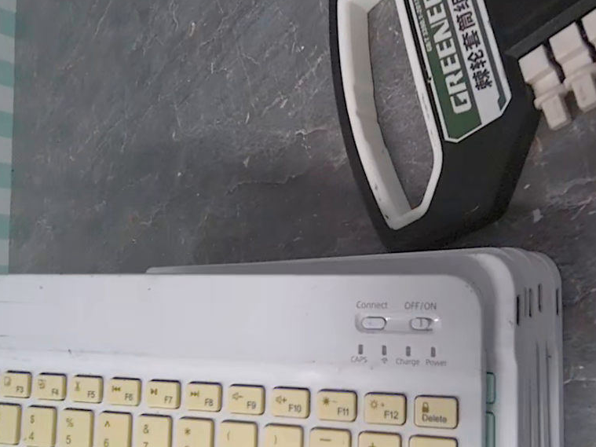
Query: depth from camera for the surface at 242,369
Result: Around 179 mm.
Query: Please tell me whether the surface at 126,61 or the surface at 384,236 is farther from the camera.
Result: The surface at 126,61.
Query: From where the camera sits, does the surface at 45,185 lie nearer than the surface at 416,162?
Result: Nope.
